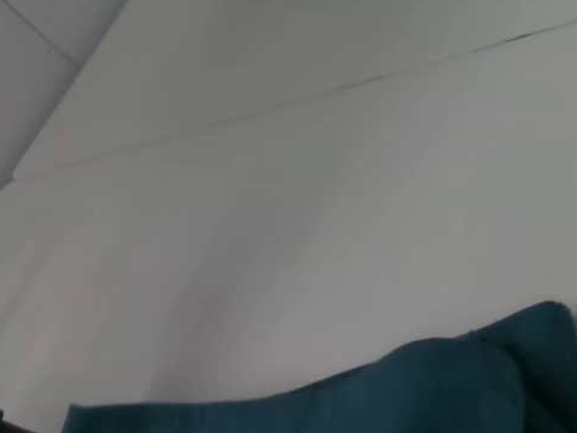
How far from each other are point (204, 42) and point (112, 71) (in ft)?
0.64

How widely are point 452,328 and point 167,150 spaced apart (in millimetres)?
391

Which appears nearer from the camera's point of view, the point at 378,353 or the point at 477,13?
the point at 378,353

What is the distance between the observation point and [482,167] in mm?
388

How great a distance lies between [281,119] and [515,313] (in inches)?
11.46

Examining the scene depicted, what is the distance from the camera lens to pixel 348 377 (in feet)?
1.13

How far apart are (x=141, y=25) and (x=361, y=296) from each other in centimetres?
67.9

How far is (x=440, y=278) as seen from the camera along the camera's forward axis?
1.180 feet

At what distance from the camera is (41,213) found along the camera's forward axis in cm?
77.4

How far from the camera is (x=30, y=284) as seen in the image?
67.7 centimetres

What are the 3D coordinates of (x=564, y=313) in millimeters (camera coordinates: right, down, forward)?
(111, 39, 297)

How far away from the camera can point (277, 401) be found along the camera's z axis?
0.37m

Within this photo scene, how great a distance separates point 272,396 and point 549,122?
20.1 centimetres

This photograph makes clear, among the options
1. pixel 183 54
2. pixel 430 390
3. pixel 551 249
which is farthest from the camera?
pixel 183 54

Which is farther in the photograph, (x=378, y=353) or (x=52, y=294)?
(x=52, y=294)

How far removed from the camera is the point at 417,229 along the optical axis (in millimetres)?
391

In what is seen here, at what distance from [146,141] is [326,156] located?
27.5 cm

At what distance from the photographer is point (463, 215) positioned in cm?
37.6

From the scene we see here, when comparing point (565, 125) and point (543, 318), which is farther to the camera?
point (565, 125)

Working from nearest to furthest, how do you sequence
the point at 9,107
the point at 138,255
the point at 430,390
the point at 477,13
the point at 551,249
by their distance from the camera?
the point at 430,390, the point at 551,249, the point at 477,13, the point at 138,255, the point at 9,107

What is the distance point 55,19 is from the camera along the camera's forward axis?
39.15 inches

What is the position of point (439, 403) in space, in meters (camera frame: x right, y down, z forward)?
(0.058, 0.072, 0.284)

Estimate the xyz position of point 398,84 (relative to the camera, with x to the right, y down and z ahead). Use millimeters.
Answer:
(74, -89, 488)
